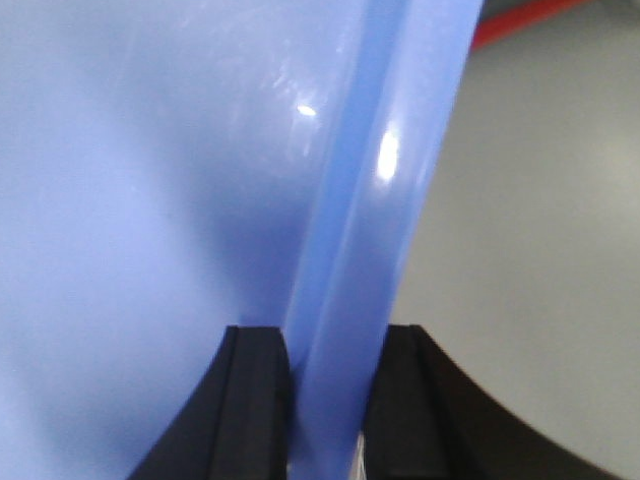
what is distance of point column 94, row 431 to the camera 15.1 cm.
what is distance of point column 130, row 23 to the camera 13.4 cm.
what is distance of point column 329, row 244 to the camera 12.7 cm.
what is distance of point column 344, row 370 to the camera 9.9 cm.
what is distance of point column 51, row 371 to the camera 14.8 cm.
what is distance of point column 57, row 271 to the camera 14.5 cm.
